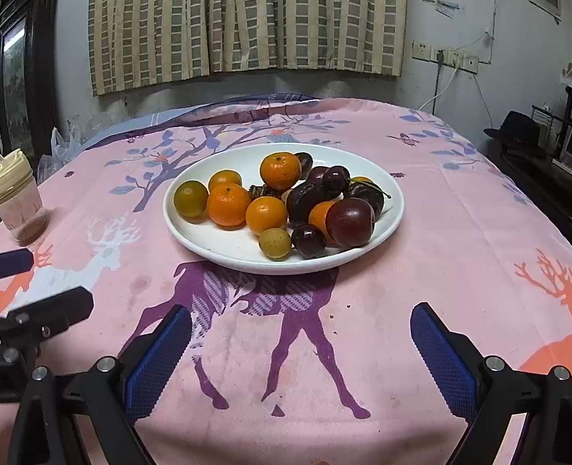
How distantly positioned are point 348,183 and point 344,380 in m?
0.184

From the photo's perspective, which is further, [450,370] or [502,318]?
[502,318]

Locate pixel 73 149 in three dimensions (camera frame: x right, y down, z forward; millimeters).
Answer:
(-1027, -387, 982)

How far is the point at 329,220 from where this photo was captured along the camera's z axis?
8.16 inches

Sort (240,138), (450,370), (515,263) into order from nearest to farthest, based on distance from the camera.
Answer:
1. (450,370)
2. (515,263)
3. (240,138)

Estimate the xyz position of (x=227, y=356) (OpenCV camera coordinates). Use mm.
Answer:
(-40, 84, 171)

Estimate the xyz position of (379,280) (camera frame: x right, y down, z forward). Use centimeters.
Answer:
(7.7, 4.0, 21.8)

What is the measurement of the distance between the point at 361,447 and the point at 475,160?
0.489 meters

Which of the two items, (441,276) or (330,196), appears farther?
(330,196)

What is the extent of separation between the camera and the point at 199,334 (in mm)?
185

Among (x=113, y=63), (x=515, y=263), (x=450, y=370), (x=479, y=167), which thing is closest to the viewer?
(x=450, y=370)

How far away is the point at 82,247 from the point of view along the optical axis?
0.859ft

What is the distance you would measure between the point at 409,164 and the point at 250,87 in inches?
36.06

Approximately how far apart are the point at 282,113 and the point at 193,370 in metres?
0.600

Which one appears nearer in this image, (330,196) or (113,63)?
(330,196)

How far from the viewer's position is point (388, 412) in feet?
0.429

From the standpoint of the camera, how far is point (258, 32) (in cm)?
83.0

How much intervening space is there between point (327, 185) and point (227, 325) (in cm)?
15.7

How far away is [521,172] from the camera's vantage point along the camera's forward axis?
78.4 cm

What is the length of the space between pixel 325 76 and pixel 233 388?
116.5 centimetres

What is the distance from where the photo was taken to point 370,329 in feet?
0.596

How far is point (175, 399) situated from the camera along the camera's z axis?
0.142 meters

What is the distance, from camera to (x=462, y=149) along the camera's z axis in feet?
1.451
